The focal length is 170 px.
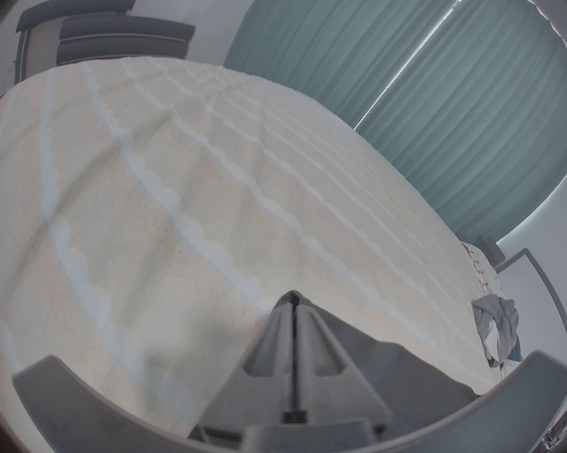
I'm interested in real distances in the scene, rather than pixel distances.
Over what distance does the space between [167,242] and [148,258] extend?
0.053 ft

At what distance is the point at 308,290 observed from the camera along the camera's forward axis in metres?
0.137

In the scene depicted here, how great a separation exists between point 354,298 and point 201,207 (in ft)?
0.523

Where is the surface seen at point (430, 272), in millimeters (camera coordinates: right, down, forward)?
(298, 98, 281)

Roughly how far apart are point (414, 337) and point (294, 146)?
1.111 ft

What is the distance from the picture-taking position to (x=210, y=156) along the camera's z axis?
16.9 centimetres

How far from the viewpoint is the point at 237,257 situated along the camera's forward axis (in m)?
0.124

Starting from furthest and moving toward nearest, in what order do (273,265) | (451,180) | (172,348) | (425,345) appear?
(451,180) → (425,345) → (273,265) → (172,348)

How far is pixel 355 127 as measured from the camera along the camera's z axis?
47.29 inches

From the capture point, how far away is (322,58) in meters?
1.009

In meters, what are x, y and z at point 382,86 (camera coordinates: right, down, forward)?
(0.712, -1.020, 0.930)

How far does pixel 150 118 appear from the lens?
6.02 inches

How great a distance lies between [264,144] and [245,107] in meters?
0.138

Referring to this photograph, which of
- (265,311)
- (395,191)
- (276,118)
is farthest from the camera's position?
(395,191)

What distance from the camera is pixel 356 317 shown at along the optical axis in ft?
0.464

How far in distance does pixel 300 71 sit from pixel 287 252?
1.668m

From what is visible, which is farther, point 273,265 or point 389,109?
point 389,109

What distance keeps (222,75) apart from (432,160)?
1466 mm

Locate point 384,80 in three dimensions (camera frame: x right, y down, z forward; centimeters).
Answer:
(71.6, -105.7, 89.9)

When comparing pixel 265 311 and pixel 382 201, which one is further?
pixel 382 201

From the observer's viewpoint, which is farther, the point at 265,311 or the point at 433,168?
the point at 433,168

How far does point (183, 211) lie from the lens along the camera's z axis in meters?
0.122

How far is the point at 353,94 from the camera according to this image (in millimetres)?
1064
